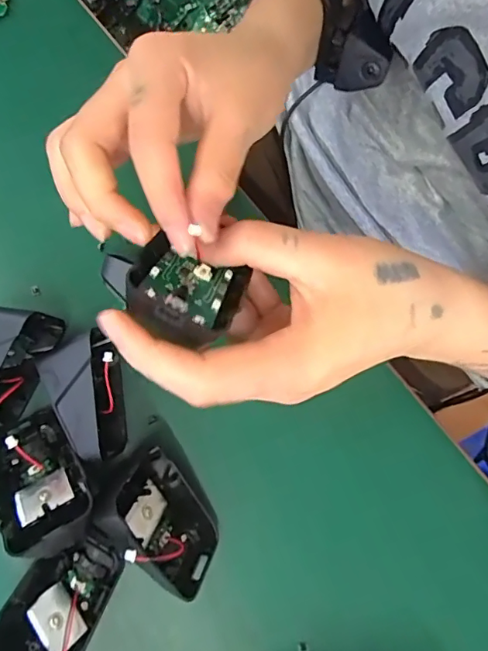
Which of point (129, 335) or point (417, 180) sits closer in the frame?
point (129, 335)

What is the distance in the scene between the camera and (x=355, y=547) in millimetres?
336

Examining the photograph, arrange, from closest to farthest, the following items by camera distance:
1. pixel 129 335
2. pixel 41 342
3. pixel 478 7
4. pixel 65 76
pixel 129 335, pixel 478 7, pixel 41 342, pixel 65 76

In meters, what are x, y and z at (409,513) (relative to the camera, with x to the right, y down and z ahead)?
(0.100, 0.112, 0.348)

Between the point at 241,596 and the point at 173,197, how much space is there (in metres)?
0.247

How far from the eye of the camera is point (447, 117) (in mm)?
258

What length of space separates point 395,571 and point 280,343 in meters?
0.214

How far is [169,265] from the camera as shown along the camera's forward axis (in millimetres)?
198

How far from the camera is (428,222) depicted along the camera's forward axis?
34.8cm

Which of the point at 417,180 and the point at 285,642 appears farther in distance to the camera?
the point at 417,180

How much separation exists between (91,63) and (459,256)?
0.979 feet

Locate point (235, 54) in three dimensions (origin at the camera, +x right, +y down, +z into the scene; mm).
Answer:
(-4, -126, 205)

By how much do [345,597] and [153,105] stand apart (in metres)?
0.295

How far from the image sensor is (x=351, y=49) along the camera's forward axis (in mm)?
269

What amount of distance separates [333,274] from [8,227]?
23.4cm

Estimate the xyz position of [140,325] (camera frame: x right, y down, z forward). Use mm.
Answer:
(-39, -2, 176)

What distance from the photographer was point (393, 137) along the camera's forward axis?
0.337 meters

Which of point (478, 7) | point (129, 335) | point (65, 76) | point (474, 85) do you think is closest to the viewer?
point (129, 335)

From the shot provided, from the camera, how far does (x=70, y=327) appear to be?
0.943 feet

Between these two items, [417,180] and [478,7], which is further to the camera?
[417,180]

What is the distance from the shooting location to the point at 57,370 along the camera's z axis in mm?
260

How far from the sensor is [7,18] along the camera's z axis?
0.983 feet

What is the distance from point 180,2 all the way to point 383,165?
505 millimetres
